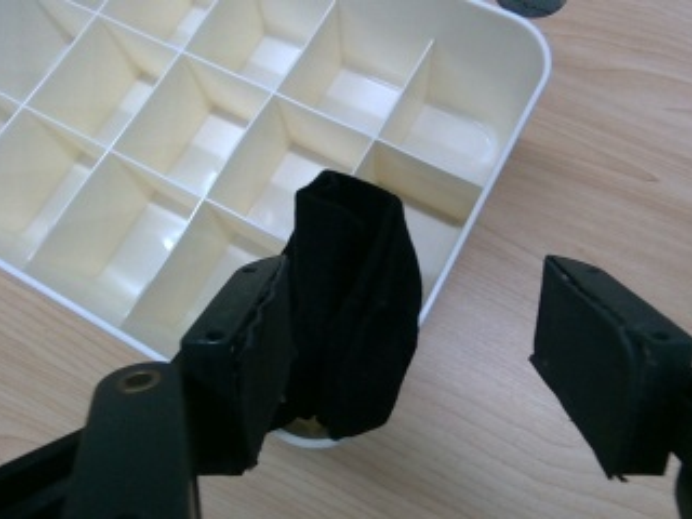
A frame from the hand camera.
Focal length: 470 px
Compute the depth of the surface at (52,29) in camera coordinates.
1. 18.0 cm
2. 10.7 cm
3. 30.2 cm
3. 30.2 cm
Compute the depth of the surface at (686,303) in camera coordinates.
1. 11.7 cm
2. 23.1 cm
2. 23.1 cm
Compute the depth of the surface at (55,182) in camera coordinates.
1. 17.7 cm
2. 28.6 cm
2. 28.6 cm
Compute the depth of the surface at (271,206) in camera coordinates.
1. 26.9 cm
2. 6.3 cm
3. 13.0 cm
1. 26.9 cm
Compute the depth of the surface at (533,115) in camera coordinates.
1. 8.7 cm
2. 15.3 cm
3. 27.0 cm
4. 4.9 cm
3. 27.0 cm
